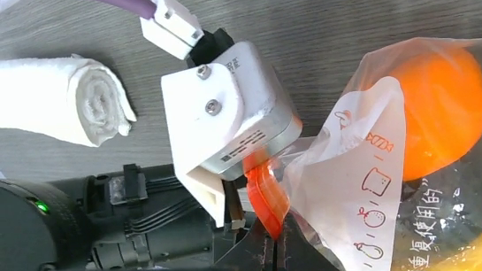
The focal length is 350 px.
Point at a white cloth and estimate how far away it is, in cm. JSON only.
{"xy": [72, 100], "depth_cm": 31.5}
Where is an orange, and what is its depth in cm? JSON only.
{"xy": [439, 104], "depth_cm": 17.0}
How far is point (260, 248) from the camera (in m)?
0.099
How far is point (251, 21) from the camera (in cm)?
25.4
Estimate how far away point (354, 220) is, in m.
0.163
